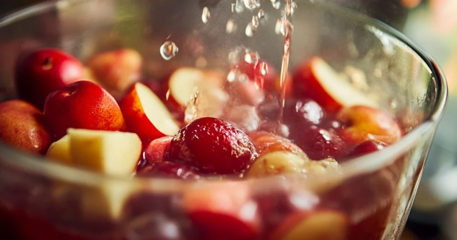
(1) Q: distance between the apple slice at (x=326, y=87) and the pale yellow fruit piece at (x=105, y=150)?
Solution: Straight line: 0.149 metres.
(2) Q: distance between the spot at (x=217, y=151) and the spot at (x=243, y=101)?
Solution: Straight line: 0.093 metres.
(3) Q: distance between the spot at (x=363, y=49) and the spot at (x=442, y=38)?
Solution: Straight line: 0.106 metres.
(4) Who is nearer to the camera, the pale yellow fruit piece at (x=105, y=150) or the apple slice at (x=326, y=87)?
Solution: The pale yellow fruit piece, it seems.
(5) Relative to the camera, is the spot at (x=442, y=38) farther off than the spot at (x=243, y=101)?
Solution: Yes
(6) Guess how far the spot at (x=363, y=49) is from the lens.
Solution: 0.369 metres.
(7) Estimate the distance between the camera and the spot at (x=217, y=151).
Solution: 0.281 metres or so.
